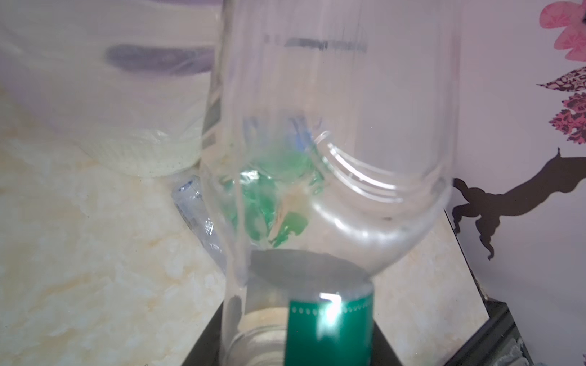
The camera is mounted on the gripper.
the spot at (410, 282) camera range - 20 in.
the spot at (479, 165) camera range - 24 in.
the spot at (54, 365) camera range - 11 in.
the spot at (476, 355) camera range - 21 in.
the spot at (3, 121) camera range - 12 in.
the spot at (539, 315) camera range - 23 in.
